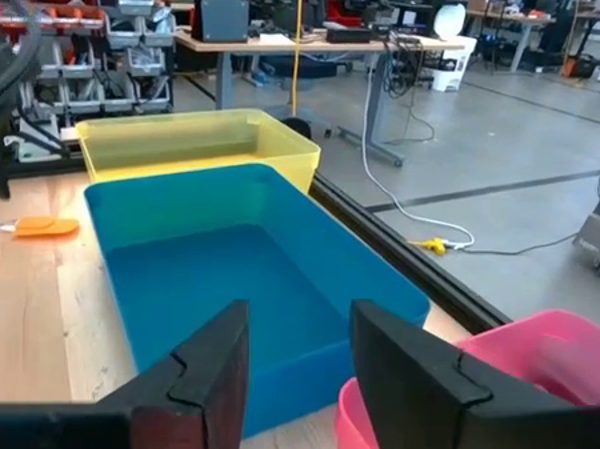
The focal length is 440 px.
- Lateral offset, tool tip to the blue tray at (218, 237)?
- left by 51 mm
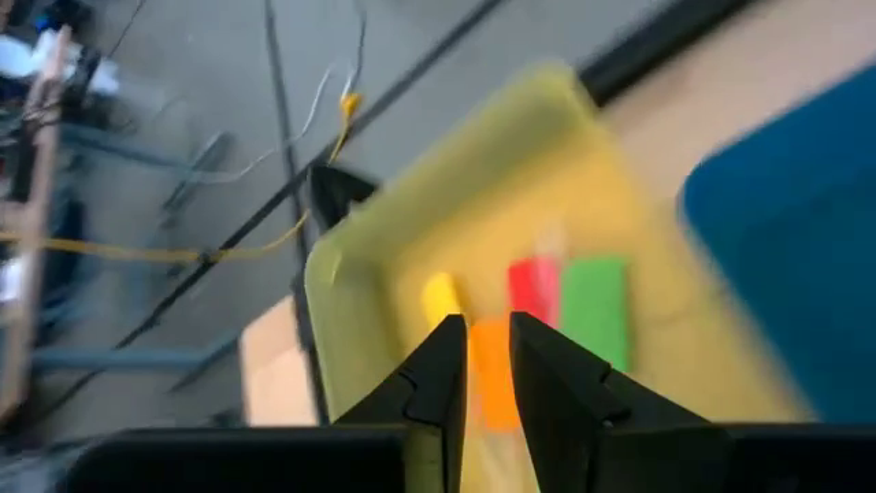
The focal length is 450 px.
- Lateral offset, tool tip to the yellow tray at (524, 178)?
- right by 40 mm
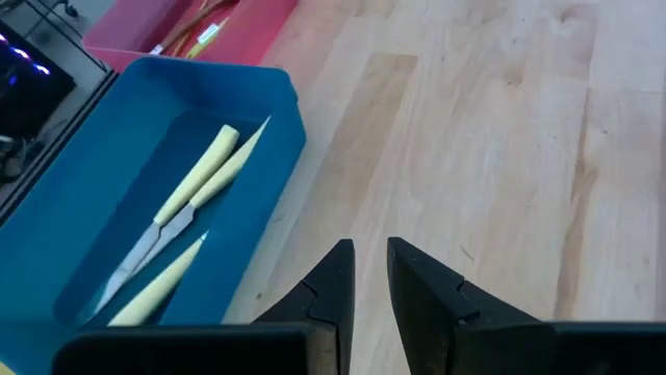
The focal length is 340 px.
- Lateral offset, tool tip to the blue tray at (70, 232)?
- left by 256 mm
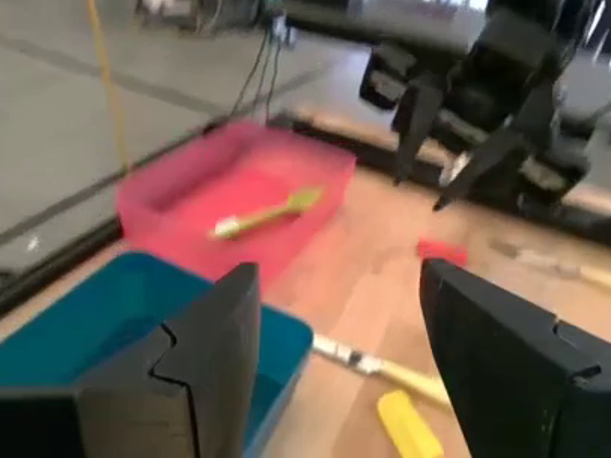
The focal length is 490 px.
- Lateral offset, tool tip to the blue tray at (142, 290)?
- left by 146 mm
